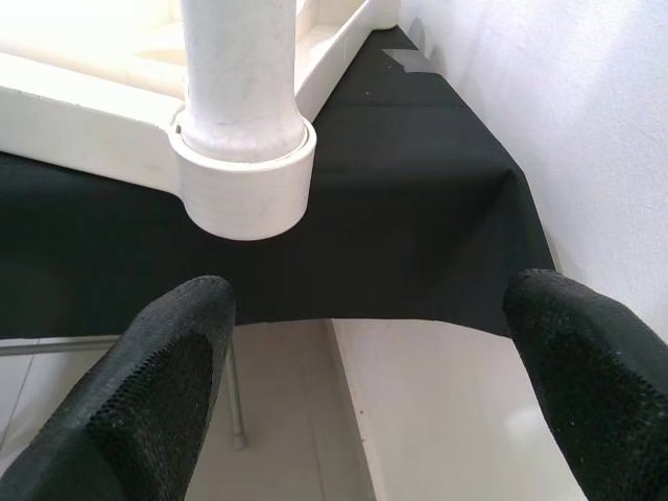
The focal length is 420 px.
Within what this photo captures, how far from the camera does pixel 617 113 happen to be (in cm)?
25.1

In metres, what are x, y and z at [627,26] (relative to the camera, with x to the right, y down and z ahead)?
(0.165, -0.125, 0.242)

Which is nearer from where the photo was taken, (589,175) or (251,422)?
(589,175)

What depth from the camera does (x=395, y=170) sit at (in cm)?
27.4

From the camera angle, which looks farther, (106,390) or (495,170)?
(495,170)

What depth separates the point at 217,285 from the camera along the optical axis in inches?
3.62

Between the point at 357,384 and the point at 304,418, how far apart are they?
129 millimetres

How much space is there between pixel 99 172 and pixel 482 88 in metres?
0.323

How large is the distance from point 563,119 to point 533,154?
0.107 feet

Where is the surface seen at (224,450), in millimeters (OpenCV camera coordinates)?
(-218, 394, 812)

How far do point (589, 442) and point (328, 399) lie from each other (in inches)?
34.82

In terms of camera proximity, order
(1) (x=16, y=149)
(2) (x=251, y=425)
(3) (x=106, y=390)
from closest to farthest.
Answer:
(3) (x=106, y=390) → (1) (x=16, y=149) → (2) (x=251, y=425)

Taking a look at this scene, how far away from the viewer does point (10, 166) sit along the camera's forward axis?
23.0 centimetres

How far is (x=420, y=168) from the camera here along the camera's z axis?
0.280 meters

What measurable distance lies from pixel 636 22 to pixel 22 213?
1.188 feet

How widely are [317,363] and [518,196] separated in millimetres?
757

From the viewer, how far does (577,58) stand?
0.278 m

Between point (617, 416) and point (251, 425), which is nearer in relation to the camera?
point (617, 416)

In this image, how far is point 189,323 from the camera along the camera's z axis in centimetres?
7.5

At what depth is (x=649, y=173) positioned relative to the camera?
234mm

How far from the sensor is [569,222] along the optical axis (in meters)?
0.286

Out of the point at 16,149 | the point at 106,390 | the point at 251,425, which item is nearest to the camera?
the point at 106,390

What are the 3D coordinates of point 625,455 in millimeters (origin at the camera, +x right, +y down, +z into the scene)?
(42, 31, 62)
